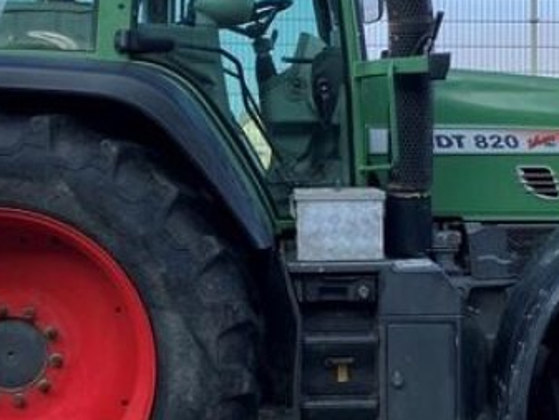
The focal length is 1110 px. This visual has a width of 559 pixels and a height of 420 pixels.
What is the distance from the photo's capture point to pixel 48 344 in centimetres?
360

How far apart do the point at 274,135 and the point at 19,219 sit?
988 mm

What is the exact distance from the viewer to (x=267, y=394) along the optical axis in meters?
3.78

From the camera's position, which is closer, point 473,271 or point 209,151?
point 209,151

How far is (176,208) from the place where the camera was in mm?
3377

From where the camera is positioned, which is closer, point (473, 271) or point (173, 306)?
point (173, 306)

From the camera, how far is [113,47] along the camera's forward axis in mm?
3753

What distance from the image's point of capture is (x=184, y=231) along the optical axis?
336cm

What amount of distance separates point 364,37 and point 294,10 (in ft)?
0.91

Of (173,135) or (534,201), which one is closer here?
(173,135)

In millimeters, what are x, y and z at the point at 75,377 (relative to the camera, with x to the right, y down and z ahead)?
(-646, 530, 3607)

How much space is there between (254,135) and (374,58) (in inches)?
20.7

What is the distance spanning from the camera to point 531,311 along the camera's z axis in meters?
3.55

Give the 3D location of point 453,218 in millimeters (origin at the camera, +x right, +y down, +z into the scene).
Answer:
(679, 32, 4306)

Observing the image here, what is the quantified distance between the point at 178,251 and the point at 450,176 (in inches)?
54.4

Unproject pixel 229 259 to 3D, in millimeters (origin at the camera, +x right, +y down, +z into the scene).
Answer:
(-150, 150, 3415)

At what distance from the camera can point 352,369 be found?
3.65 meters

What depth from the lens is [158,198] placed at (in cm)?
336

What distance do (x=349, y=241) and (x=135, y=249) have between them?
75 centimetres

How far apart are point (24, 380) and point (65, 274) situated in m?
0.36

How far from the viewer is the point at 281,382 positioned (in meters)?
3.77
